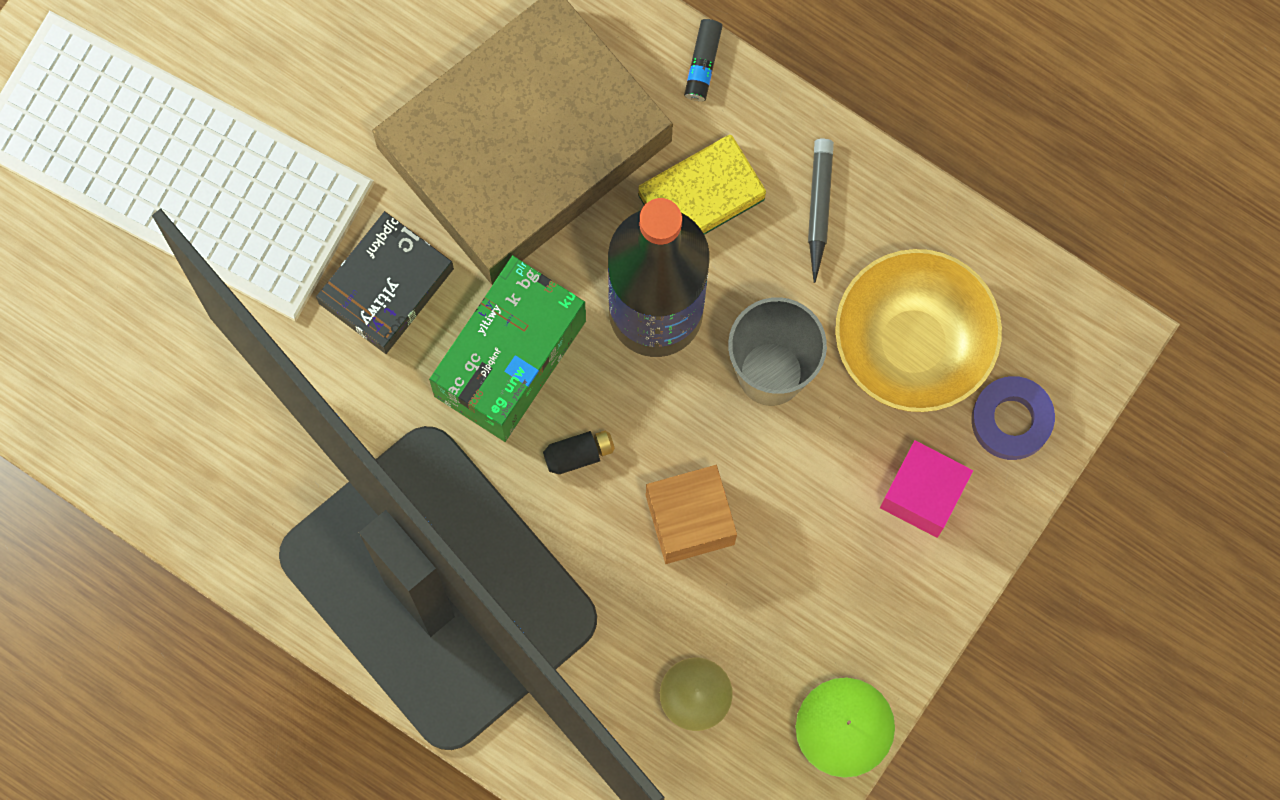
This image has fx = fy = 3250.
Query: camera to the spot at (951, 674) longer than camera to the cube at (691, 514)?
A. Yes
B. No
Result: A
Query: camera to the spot at (21, 480) longer than camera to the box at (508, 348)?
A. No
B. Yes
Result: B
Query: How far away does the ball at (696, 694) sit from the point where this was shot?
A. 1.60m
B. 2.49m
Result: B
Query: If I'm looking through this camera, how far away is the spot at (406, 661)?
A. 2.54m
B. 1.19m
C. 11.55m
D. 5.42m
Result: A
Query: From where this photo was taken, how far away is the spot at (221, 7)?
A. 3.75m
B. 2.66m
Result: B
Query: depth from camera for the spot at (399, 467)
A. 1.55m
B. 4.28m
C. 2.57m
D. 0.93m
Result: C
Query: What's the range from the camera to the spot at (712, 513)?
A. 22.47m
B. 2.52m
C. 5.23m
D. 10.84m
Result: B
